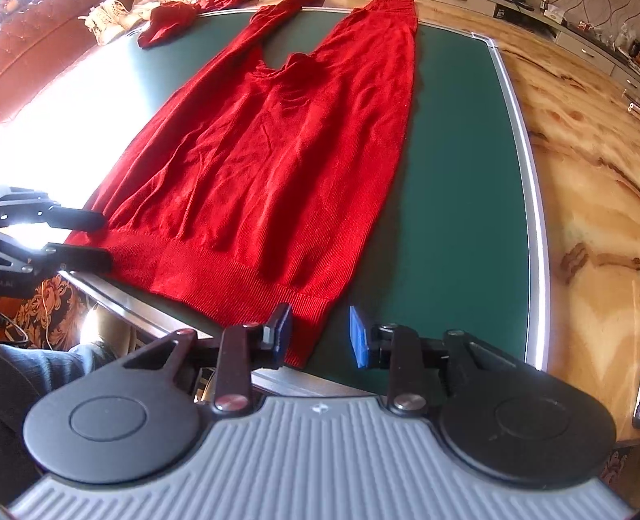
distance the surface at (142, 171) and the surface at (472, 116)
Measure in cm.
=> Straight line: 33.0 cm.
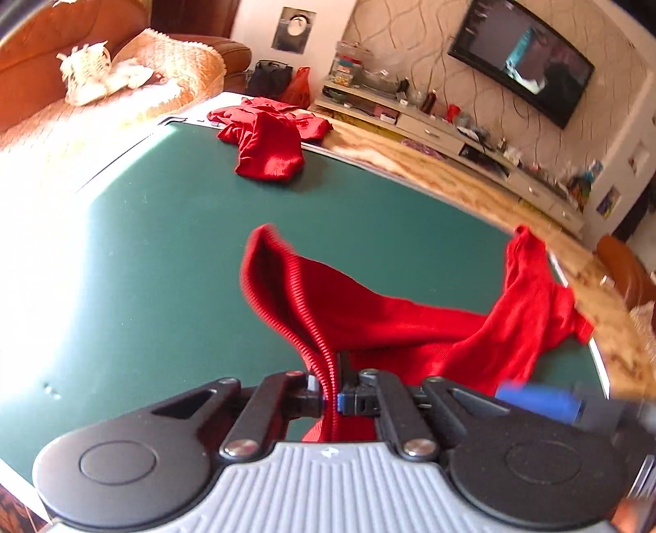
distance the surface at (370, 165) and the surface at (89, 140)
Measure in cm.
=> Straight line: 70.6 cm.
